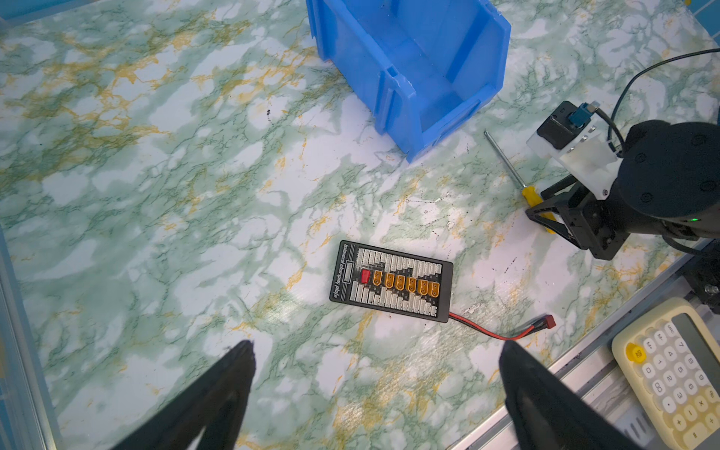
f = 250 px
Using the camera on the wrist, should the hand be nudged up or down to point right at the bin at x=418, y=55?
Up.
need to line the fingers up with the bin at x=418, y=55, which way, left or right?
Right.
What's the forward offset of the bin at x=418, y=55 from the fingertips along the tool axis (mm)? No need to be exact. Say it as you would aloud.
Three hundred eighty-nine millimetres.
